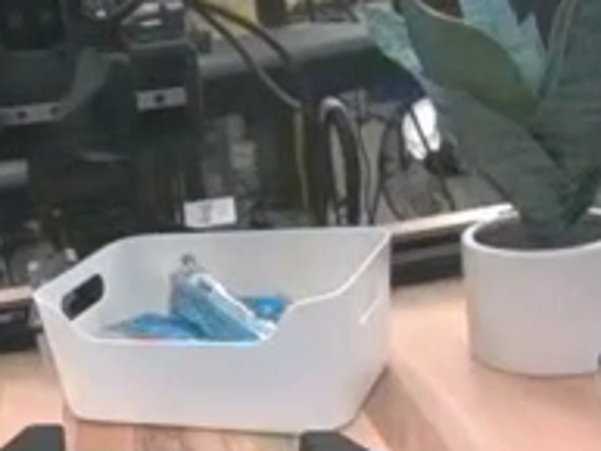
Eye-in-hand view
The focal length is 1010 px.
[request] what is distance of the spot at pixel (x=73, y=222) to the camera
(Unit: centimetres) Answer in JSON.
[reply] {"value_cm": 71.7}
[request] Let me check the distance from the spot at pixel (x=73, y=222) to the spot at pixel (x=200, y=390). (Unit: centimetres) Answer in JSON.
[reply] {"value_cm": 20.4}
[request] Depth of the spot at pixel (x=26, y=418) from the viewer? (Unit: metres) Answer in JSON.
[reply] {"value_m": 0.625}
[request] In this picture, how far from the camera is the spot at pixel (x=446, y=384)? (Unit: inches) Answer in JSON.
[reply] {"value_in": 24.1}
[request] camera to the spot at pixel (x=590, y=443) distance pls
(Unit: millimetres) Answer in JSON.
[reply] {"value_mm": 529}
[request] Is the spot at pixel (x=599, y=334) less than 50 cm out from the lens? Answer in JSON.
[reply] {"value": false}
